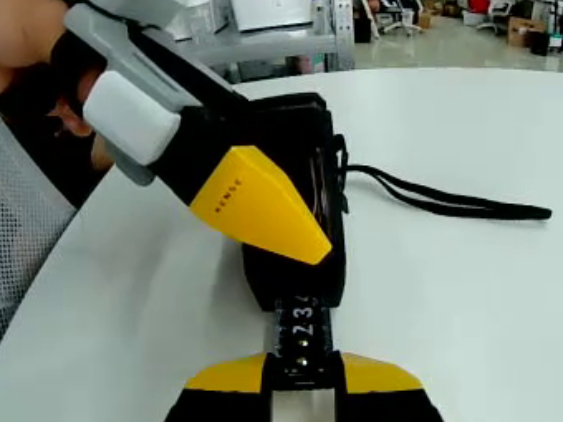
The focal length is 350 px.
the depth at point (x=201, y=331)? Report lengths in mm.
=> roughly 162 millimetres
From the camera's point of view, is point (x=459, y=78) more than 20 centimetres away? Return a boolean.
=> true
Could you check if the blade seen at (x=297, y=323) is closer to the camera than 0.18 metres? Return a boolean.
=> true
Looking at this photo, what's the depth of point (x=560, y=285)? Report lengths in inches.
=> roughly 5.5 inches
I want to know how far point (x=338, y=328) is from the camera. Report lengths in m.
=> roughly 0.154 metres
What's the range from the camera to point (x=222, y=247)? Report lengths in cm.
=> roughly 20.9 centimetres
